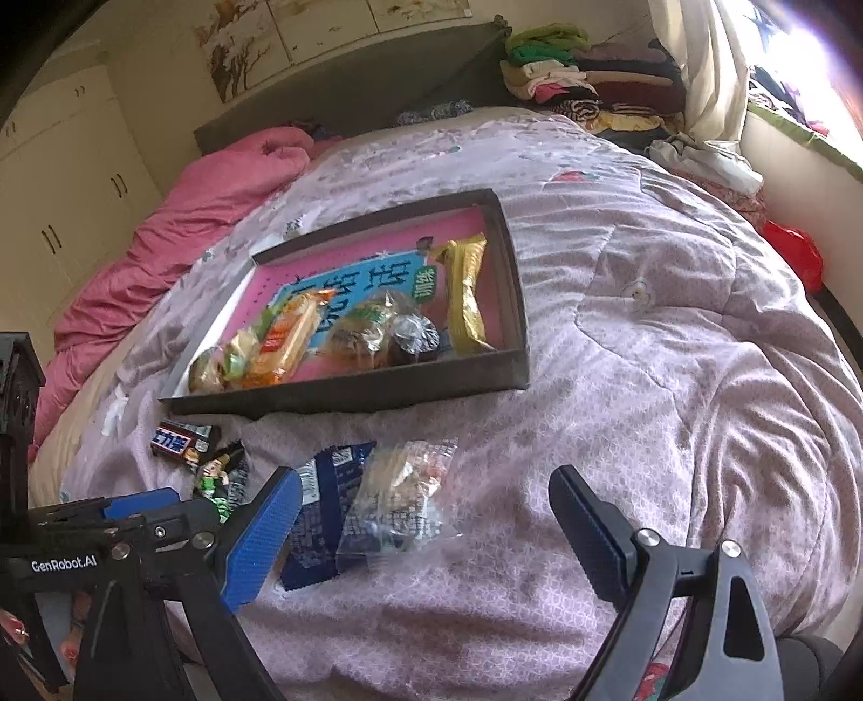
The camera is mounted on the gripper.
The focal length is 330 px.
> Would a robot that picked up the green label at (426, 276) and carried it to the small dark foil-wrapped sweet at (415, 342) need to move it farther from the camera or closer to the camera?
closer
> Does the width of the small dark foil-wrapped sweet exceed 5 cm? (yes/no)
No.
